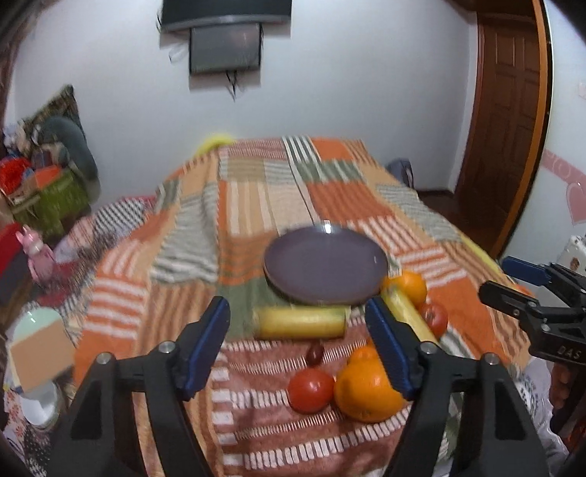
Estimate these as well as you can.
[INFO] can see the dark grape: Yes.
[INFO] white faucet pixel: Can't see any white faucet.
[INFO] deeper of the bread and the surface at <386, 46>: Bread not visible.
[INFO] the surface at <241, 242> depth: 43 cm.
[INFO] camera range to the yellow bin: Not in this picture.
